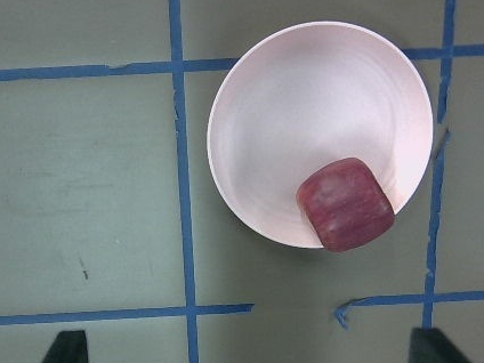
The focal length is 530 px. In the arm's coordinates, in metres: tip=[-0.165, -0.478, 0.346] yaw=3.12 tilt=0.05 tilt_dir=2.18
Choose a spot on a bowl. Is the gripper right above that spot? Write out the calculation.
Bowl: pixel (325, 93)
Where the gripper would land: (219, 165)
Offset right in the image ≈ 0.097 m
Offset up in the image ≈ 0.061 m
Image right, in the arm's axes = (cos(yaw), sin(yaw)) = (cos(3.12), sin(3.12)) = (-1.000, 0.022)
Image up, in the arm's axes = (-sin(yaw), cos(yaw)) = (-0.022, -1.000)
Move = offset right * image right + offset up * image up = 0.097 * (-1.000, 0.022) + 0.061 * (-0.022, -1.000) = (-0.098, -0.059) m
Target = tip + move = (-0.165, -0.478) + (-0.098, -0.059) = (-0.263, -0.537) m
Length of the move = sqrt((-0.098)^2 + (-0.059)^2) = 0.114 m
Lined up (within 0.02 m)? 0.114 >= 0.02, so no
